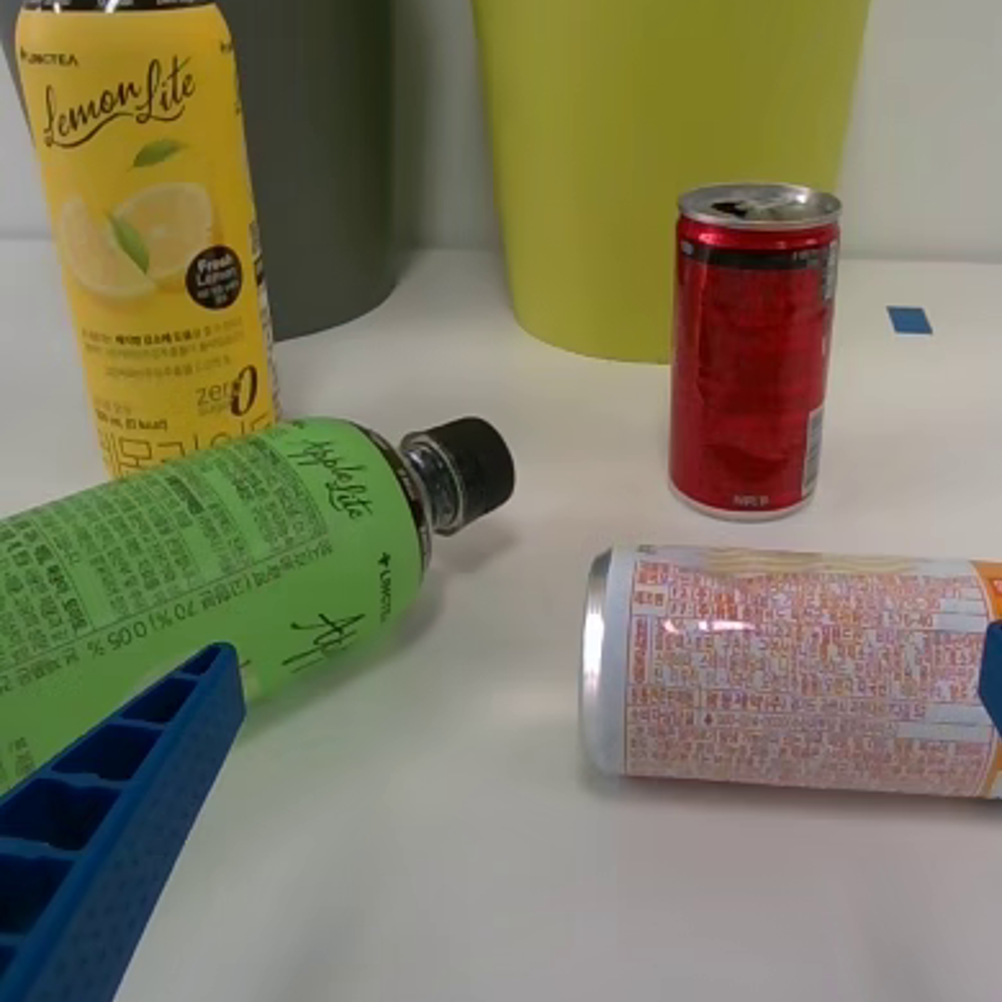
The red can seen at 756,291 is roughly 50 mm across.
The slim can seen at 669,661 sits 213 mm from the camera.
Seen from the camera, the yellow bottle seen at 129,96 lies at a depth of 293 mm.
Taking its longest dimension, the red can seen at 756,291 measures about 111 mm.
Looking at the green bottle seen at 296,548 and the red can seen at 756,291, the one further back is the red can.
